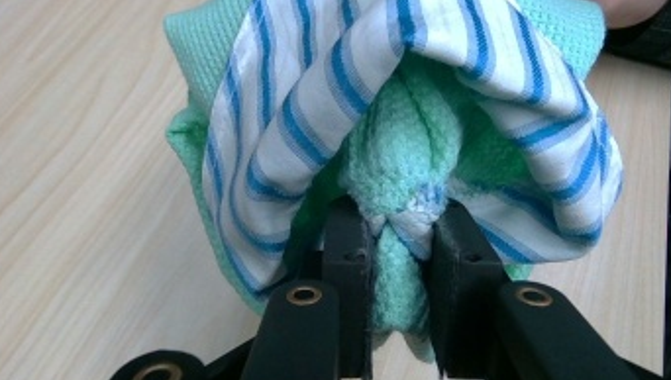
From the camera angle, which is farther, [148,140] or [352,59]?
[148,140]

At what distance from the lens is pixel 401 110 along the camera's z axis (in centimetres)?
9.2

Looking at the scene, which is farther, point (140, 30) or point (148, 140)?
point (140, 30)

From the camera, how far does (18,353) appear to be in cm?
20.8

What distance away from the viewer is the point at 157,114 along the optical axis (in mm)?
273

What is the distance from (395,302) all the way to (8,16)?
343 millimetres

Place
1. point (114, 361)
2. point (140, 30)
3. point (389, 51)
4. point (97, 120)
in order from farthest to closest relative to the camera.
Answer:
point (140, 30) → point (97, 120) → point (114, 361) → point (389, 51)

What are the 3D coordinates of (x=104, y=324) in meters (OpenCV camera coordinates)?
(-0.115, 0.068, 0.216)

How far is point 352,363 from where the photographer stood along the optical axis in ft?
0.26

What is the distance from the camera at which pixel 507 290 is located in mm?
71

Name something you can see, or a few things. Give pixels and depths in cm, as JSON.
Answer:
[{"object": "striped cloth", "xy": [332, 85], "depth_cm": 7.2}]

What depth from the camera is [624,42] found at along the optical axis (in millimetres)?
301

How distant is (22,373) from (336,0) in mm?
226

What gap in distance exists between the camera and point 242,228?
92mm

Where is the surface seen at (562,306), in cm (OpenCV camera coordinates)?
(3.6, 1.9, 6.6)

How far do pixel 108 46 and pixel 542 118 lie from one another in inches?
11.87

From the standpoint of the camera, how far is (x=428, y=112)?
0.301 feet

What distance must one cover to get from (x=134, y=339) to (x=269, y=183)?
17.5 cm
